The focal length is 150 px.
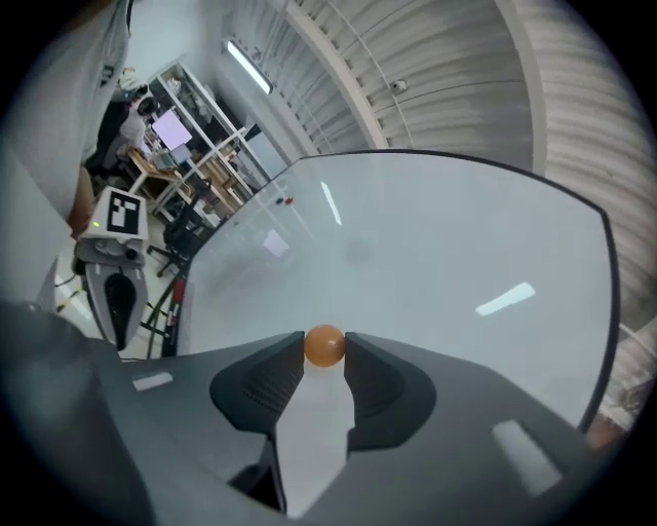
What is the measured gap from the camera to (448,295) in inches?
5.78

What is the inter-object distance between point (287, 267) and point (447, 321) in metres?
0.26

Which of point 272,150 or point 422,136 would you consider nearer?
point 422,136

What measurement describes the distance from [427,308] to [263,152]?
436.7 cm

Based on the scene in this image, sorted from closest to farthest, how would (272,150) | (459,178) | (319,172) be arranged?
(459,178)
(319,172)
(272,150)

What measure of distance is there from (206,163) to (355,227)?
2.88 meters

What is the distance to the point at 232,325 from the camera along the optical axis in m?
0.27

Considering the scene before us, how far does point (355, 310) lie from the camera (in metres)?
0.19

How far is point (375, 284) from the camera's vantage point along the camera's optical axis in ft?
0.65

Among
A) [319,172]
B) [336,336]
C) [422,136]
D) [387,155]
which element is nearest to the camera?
[336,336]

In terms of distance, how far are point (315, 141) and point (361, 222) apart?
2.92m

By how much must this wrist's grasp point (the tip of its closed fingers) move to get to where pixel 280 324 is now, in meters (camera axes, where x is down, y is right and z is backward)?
(0.047, -0.067, -0.120)

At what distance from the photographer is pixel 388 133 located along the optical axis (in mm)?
1383

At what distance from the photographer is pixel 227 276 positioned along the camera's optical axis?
0.40 m

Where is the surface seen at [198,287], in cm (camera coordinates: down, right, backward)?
(10.0, -47.5, -46.8)

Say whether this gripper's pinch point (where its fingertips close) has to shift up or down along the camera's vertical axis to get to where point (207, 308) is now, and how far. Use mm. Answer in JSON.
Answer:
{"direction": "down", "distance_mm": 82}

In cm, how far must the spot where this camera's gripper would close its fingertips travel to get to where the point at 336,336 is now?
1.6

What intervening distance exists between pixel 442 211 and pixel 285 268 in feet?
0.97

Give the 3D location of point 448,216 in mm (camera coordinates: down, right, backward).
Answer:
(-68, 186, -201)

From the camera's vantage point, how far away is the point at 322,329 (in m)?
0.12

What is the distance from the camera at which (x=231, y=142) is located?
1.95m

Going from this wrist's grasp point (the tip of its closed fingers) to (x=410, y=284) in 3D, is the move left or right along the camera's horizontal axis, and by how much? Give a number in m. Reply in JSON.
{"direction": "right", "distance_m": 0.107}

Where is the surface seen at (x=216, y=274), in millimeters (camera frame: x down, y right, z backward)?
(49, -366, -441)

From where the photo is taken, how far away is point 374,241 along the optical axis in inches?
9.33

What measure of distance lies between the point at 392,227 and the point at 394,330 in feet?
0.51

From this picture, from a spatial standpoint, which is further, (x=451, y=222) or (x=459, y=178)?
(x=459, y=178)

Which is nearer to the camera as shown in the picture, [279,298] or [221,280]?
[279,298]
